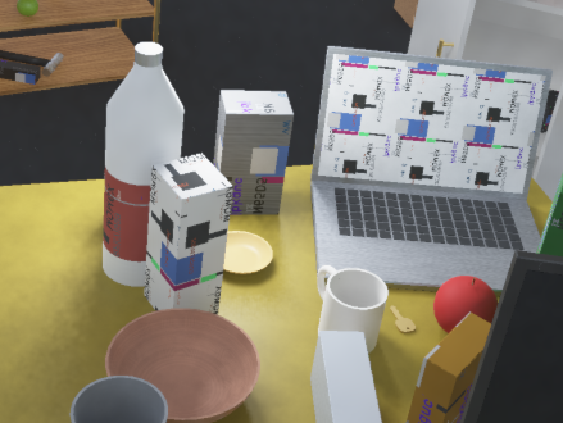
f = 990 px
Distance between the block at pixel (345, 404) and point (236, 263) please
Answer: 0.33 m
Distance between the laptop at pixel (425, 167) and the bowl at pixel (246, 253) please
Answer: 0.32 m
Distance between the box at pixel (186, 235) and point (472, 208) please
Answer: 0.52 m
